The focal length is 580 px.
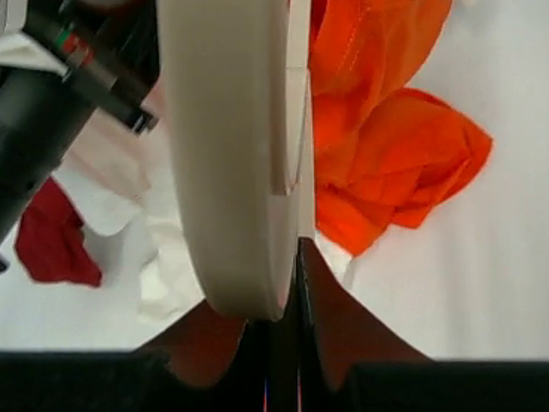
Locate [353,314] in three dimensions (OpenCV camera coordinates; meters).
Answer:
(0.013, 0.017, 0.094)

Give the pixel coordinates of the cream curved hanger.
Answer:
[225,37]

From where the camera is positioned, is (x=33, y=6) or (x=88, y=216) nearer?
(x=33, y=6)

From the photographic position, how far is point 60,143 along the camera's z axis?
0.961ft

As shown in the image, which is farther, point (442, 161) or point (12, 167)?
point (442, 161)

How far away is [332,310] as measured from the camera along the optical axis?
0.315 ft

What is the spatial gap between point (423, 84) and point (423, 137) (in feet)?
0.417

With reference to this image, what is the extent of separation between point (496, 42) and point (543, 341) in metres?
0.358

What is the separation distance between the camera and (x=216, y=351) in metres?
0.079

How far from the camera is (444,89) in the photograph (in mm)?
694

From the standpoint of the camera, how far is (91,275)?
26.79 inches

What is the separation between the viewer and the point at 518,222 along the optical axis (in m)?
0.620

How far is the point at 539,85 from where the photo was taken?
2.184ft

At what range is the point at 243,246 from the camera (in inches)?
2.62

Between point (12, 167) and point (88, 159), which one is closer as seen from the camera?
point (12, 167)

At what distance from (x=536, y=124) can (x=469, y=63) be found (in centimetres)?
11.2

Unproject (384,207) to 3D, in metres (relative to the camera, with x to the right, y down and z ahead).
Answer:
(0.119, 0.001, 0.625)

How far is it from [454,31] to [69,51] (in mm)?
577
